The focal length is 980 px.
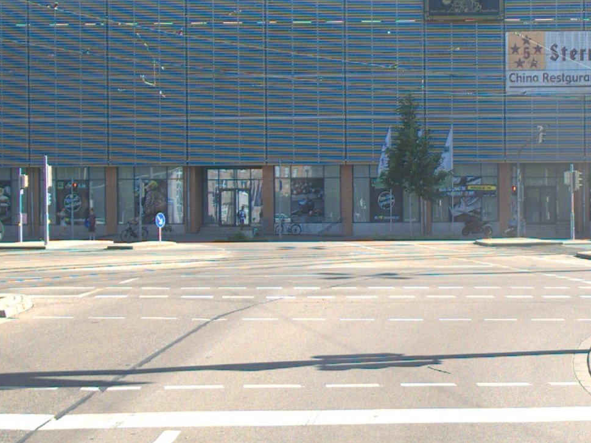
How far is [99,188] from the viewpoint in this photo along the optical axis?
69.2m

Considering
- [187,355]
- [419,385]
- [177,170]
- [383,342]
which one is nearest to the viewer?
[419,385]

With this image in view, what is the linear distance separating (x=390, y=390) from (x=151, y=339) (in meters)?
4.20

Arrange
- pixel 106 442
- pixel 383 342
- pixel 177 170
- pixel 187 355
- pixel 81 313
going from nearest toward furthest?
pixel 106 442 < pixel 187 355 < pixel 383 342 < pixel 81 313 < pixel 177 170

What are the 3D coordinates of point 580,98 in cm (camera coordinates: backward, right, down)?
(-6448, 1913, -791)

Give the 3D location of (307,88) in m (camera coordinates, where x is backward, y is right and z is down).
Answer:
(-66.66, 0.85, -8.58)

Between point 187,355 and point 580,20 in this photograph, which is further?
point 580,20

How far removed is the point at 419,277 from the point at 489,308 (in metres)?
6.07

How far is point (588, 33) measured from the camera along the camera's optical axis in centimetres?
6423

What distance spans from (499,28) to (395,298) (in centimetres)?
5168

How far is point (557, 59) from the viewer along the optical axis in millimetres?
64521

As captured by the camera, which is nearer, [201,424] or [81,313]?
[201,424]

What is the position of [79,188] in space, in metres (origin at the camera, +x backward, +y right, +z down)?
(-69.00, -14.65, -2.15)

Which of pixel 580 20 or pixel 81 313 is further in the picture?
pixel 580 20

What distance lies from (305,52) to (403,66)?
22.0ft

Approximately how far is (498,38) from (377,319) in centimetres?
5418

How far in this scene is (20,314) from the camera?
14.2 m

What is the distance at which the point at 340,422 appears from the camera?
285 inches

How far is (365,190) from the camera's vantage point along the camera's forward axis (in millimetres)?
66918

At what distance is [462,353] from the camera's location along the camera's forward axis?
34.6ft

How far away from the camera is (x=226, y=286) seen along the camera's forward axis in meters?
18.9

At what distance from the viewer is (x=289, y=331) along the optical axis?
12.6 metres

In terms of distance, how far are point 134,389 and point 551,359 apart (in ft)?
14.5
